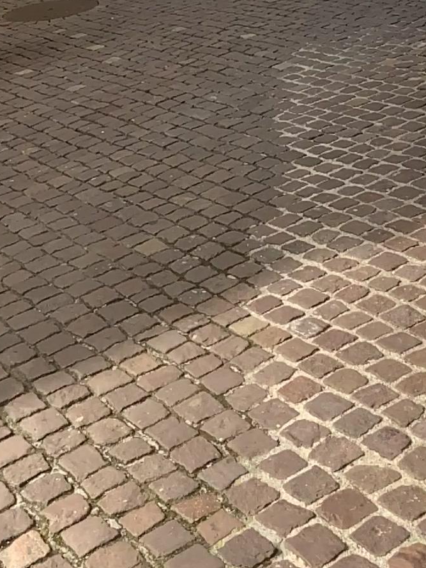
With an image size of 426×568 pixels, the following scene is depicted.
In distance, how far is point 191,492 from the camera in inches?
91.9

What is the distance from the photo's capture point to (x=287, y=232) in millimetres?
3509

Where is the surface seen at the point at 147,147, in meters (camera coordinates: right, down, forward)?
(-0.29, -0.61, 4.54)

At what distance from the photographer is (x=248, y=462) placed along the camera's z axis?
240cm

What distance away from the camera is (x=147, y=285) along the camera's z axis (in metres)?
3.30

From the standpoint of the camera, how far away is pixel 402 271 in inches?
123

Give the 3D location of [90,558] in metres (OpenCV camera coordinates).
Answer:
(-0.25, 0.56, 2.18)

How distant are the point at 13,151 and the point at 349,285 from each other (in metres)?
2.25

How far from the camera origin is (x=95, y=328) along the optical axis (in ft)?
10.2

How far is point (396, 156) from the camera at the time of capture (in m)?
4.04

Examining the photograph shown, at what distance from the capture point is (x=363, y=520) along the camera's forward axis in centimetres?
216

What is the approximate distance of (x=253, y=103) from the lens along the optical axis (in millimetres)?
4874

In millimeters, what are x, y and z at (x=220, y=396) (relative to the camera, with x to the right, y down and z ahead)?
(19, 285, 2672)
